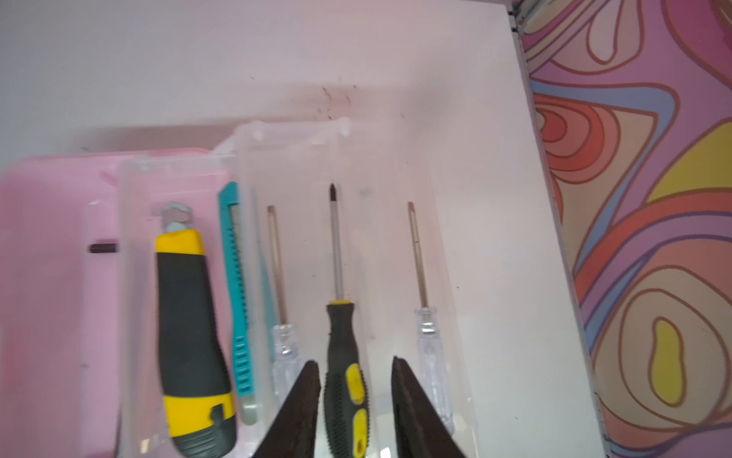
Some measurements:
Is the straight-line separation between the yellow-black knife at (x=190, y=337) and the gripper's fingertips more than 11 in?
no
To sit in the horizontal centre of the image, should the teal knife at (x=237, y=285) move right or left?
right
